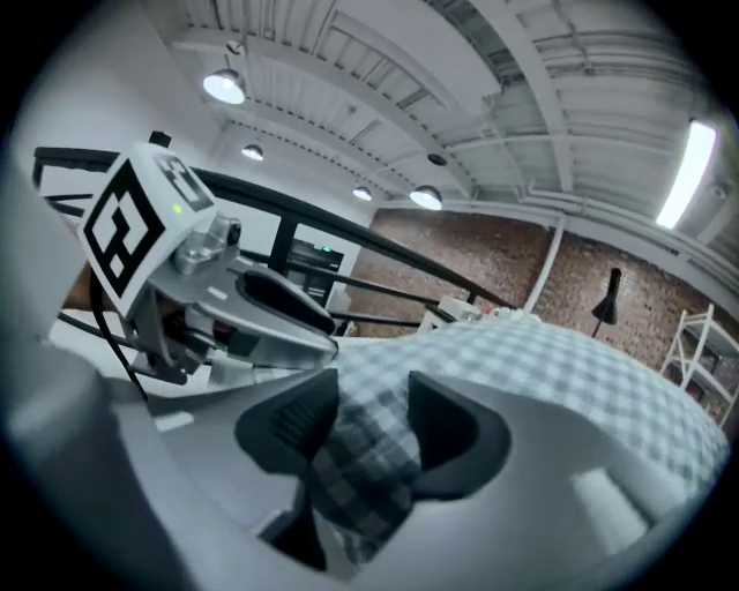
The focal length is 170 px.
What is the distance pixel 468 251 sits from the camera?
121.01 inches

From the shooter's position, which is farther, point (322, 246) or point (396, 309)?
point (322, 246)

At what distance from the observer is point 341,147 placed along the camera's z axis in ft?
10.972

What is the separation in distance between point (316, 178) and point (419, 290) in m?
4.646

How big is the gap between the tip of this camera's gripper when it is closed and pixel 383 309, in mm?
4731

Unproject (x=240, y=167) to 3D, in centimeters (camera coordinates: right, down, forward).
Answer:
(-380.4, -348.6, 376.0)

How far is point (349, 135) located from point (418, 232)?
2.828m

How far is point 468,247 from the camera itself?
10.108 ft

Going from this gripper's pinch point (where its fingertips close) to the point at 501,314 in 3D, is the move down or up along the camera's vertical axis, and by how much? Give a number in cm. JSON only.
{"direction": "down", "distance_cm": 6.0}

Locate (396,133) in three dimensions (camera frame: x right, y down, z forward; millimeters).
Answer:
(447, -2775, 2513)

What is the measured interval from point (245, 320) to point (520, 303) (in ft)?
10.112

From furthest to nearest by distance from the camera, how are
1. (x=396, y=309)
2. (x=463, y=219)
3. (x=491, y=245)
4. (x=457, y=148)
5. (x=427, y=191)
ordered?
(x=396, y=309)
(x=463, y=219)
(x=491, y=245)
(x=427, y=191)
(x=457, y=148)

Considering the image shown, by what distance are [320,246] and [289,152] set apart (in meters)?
3.300

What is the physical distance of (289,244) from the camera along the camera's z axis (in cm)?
57.4

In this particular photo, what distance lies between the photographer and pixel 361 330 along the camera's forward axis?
5408mm

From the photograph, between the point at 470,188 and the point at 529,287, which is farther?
the point at 470,188

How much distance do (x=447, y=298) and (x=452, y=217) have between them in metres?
3.384

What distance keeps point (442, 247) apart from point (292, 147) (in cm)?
519.1

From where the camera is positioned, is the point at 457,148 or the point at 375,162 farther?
the point at 375,162

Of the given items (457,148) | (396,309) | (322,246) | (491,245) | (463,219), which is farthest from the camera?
(322,246)

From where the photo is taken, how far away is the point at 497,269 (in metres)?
2.546

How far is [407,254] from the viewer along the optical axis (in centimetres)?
82.9

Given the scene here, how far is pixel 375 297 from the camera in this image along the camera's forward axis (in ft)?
17.226

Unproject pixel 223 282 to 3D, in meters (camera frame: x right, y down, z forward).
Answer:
(-0.098, -0.004, 0.095)

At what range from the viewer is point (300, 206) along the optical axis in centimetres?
54.3

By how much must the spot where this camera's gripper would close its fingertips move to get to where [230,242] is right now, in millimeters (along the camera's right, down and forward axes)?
(-103, -88, 6)

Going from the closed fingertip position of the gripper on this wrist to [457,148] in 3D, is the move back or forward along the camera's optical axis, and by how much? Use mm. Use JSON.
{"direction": "forward", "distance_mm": 1680}
